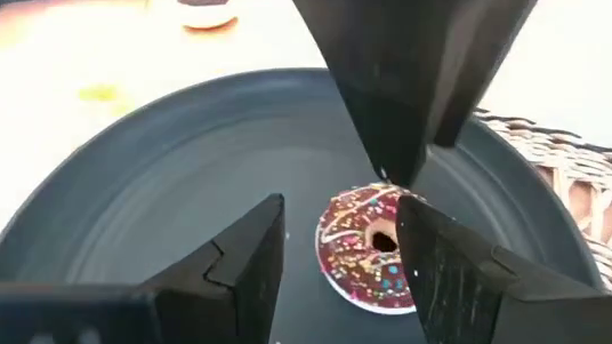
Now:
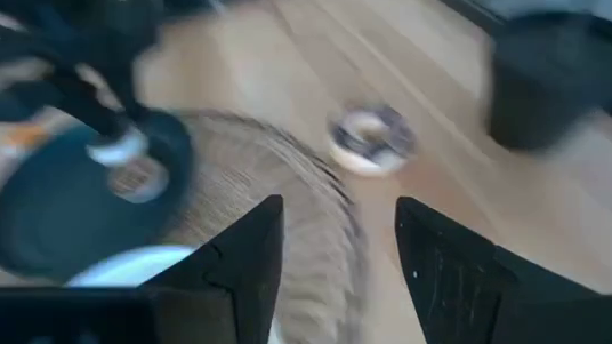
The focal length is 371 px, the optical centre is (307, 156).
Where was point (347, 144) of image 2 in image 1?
out of view
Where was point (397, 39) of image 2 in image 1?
out of view
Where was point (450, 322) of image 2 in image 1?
on the gripper
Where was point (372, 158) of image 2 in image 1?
out of view
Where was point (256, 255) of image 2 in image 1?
on the gripper
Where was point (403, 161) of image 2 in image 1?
out of view
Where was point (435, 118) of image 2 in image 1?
out of view
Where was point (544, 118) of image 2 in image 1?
out of view
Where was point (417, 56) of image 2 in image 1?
out of view
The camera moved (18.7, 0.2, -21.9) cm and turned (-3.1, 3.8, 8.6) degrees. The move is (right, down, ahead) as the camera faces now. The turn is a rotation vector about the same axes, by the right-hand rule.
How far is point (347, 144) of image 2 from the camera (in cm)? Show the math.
In image 1: out of view, so can't triangulate
Depth ~ 35.1 cm
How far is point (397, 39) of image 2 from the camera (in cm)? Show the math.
In image 1: out of view, so can't triangulate
Depth ~ 50.3 cm
